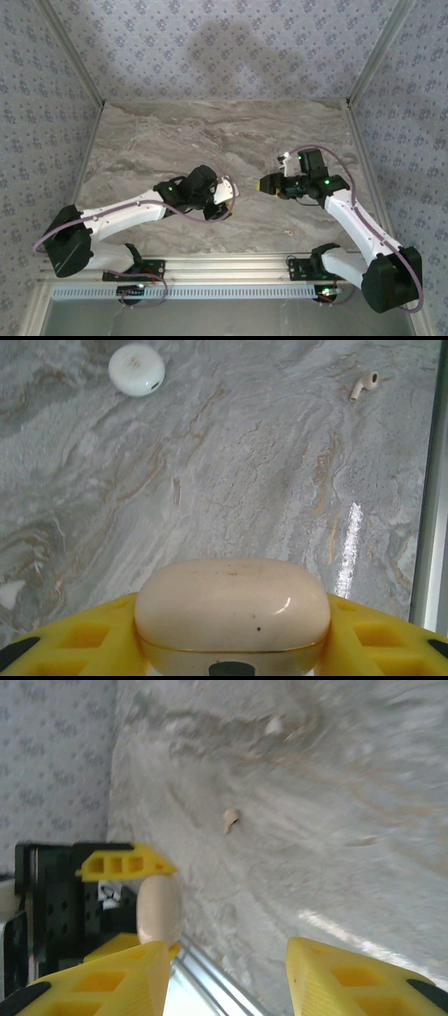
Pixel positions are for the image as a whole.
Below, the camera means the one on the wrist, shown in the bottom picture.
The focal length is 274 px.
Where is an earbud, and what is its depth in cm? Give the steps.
Location: (230, 818)
Endpoints: (224, 826), (236, 809)
Size in pixels = sqrt((236 - 224)**2 + (826 - 809)**2) = 21 px
Physical size ~ 2.6 cm
Distance = focal length * physical size / size in pixels = 274 * 2.6 / 21 = 33.9 cm
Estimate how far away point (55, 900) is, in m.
0.180
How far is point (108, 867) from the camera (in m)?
0.182
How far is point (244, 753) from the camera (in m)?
0.312
